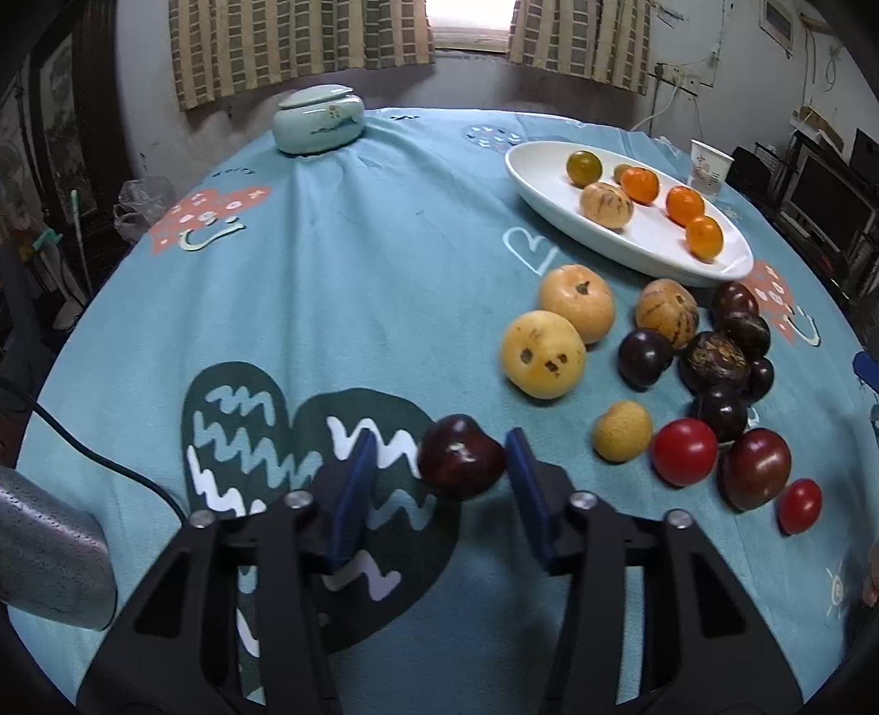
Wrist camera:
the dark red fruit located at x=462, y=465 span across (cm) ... 3
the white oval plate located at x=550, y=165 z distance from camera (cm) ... 31
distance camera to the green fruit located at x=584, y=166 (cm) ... 28
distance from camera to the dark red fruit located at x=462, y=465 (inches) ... 4
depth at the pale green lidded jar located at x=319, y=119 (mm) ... 344
